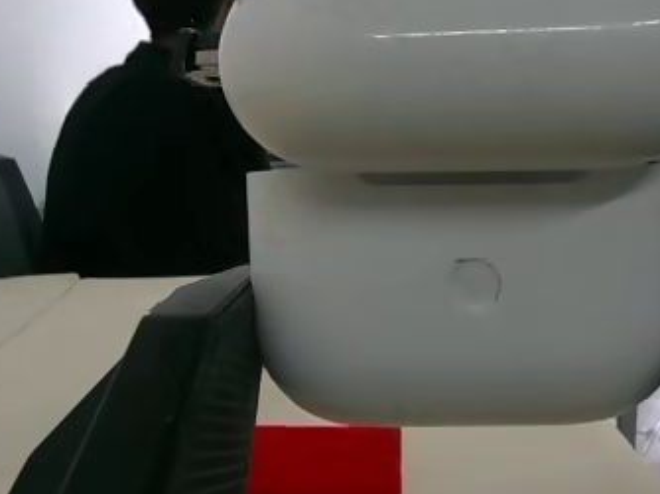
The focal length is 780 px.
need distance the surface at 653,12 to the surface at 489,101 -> 17 millimetres.
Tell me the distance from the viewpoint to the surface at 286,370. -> 89 millimetres.
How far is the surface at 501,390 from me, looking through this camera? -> 84 millimetres.
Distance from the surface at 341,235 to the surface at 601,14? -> 35 millimetres.
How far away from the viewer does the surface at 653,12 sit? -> 69 millimetres.
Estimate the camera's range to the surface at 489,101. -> 72 millimetres.
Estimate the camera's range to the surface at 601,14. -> 69 millimetres.
